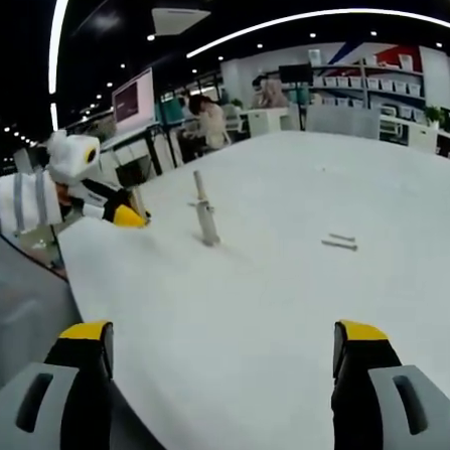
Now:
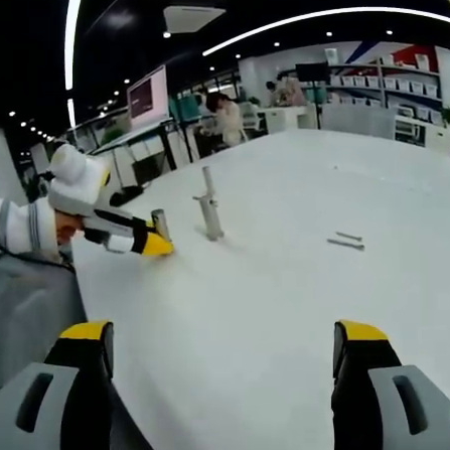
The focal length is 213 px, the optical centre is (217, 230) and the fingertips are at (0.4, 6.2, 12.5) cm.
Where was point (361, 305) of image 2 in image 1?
[357, 304]
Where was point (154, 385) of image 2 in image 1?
[153, 383]
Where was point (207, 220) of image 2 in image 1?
[203, 227]
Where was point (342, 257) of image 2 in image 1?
[335, 258]
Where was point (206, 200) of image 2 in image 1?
[203, 207]
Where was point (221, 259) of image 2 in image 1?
[217, 263]
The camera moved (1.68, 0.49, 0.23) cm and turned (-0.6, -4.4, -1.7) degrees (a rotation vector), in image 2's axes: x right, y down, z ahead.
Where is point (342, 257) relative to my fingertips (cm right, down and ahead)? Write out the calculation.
Same point in image 1: (335, 258)
Lens distortion: significant, but it mostly cancels in the depth
With the camera's turn undone = (335, 258) rotated by (0.6, 4.4, 1.7) degrees = (356, 261)
Shift in x = 356 - 342 = 14 px
Pixels from centre = 356 - 217 = 139 px
Depth = (focal length * move right - pixels from centre * move ahead) / shift = (213 * 1.68 - 139 * 0.23) / 14 = (357.84 - 31.97) / 14 = 325.87 / 14 = 23.3 cm
Right of the camera ~ 15.7 cm
Down from the camera ~ 3.4 cm
From the fingertips = (right, down, depth) - fingertips = (15.7, 3.4, 23.3) - (0.4, 6.2, 12.5) = (15.3, -2.8, 10.8) cm
Between the fingers? no
